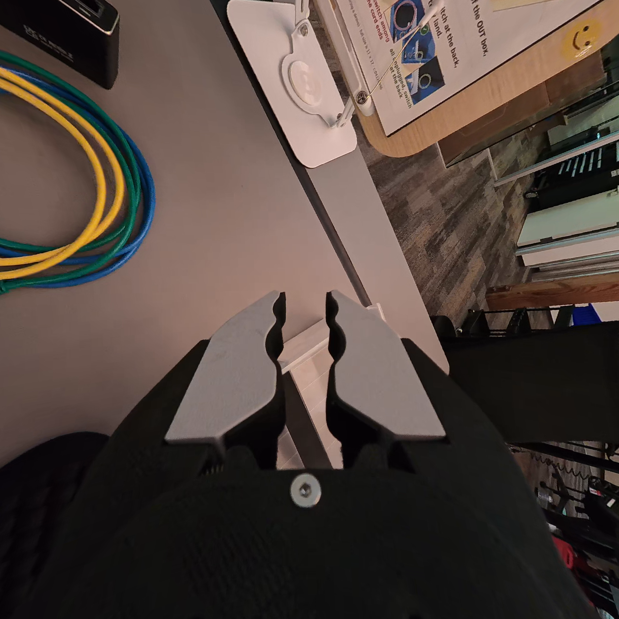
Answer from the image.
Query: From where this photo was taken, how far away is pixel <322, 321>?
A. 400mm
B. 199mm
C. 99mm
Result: A. 400mm
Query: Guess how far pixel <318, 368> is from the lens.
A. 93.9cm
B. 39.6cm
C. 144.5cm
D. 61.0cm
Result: B. 39.6cm
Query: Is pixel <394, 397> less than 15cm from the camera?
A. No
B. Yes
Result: B. Yes
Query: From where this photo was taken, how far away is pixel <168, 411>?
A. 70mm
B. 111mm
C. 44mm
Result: A. 70mm
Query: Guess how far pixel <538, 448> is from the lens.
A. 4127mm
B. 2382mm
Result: B. 2382mm
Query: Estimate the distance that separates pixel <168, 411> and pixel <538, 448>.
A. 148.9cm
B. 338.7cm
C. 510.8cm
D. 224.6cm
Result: B. 338.7cm
